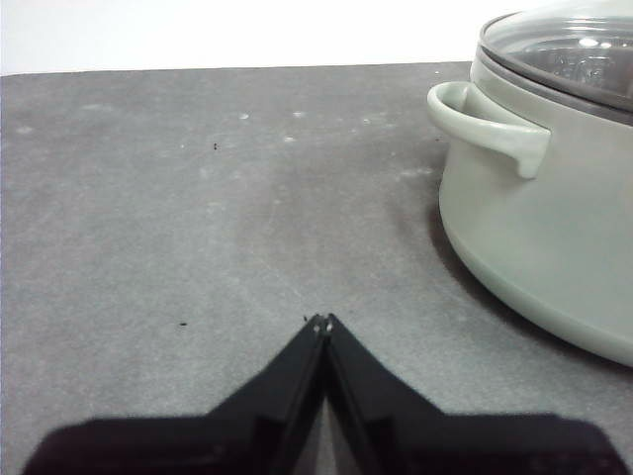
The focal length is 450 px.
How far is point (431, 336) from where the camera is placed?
0.862 feet

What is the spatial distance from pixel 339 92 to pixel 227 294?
0.409 metres

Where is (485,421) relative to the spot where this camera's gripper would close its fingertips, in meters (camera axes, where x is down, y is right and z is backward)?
(-0.004, 0.020, 0.076)

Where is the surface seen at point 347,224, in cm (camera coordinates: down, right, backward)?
(-1.1, 1.9, -35.6)

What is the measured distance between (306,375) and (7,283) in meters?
0.285

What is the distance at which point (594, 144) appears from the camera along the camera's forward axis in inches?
7.34

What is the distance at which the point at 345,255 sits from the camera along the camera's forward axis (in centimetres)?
32.3

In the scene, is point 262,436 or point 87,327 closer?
point 262,436

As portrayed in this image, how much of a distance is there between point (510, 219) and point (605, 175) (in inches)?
2.03

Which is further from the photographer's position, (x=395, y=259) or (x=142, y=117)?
(x=142, y=117)

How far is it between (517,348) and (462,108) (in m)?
0.140

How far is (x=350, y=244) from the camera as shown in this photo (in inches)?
13.11

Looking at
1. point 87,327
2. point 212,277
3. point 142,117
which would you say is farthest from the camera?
point 142,117

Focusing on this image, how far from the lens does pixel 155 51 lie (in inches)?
27.05

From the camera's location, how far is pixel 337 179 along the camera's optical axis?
0.414m

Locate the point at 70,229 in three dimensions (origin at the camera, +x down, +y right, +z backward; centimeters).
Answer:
(-0.7, -19.3, -34.4)

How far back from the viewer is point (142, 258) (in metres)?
0.316

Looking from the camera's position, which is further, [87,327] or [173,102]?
[173,102]

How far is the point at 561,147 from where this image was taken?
19.7cm

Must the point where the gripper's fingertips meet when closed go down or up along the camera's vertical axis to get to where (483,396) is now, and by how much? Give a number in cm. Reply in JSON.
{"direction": "down", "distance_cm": 5.4}

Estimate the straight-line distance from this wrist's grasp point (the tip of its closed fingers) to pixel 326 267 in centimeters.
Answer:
18.0

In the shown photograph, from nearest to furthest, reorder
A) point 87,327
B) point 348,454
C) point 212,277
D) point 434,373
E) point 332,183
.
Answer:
point 348,454
point 434,373
point 87,327
point 212,277
point 332,183

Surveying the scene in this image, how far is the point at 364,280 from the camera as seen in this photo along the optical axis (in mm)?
301

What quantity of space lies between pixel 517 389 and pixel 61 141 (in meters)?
0.482

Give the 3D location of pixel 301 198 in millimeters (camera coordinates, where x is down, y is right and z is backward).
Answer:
(-34, -20, -387)

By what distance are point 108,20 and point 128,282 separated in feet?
1.738

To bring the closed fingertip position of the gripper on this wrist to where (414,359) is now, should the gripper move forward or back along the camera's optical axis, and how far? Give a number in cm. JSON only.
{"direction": "forward", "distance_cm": 11.7}
